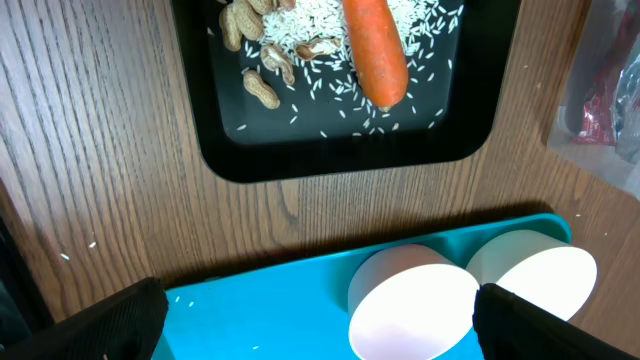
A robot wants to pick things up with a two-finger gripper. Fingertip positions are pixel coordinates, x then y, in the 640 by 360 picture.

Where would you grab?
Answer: [[243, 107], [280, 71]]

